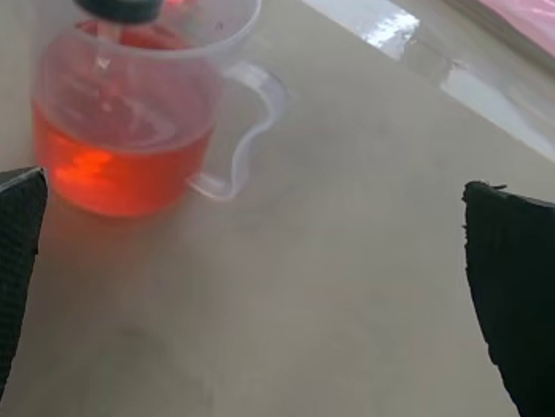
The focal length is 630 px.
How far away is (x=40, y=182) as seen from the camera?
95mm

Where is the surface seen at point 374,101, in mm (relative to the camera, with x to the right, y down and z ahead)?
(54, -61, 363)

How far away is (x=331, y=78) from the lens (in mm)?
365

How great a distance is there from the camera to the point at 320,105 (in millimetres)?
348

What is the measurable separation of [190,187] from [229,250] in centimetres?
3.6

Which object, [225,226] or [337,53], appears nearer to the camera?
[225,226]

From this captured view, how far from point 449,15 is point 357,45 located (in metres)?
0.084

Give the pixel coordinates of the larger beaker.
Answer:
(145, 93)

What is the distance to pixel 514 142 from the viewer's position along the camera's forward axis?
14.67 inches

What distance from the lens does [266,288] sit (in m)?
0.266

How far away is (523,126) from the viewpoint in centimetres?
38.4

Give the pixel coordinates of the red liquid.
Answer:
[118, 151]

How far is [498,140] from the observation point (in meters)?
0.370

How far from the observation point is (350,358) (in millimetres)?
257

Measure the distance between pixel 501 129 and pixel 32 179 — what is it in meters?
0.332

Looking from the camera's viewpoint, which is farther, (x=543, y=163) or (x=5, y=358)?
(x=543, y=163)

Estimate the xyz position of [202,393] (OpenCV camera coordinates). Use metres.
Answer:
(-0.028, 0.068, 0.234)

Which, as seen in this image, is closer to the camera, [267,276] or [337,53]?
[267,276]

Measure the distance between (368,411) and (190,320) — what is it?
0.075 meters
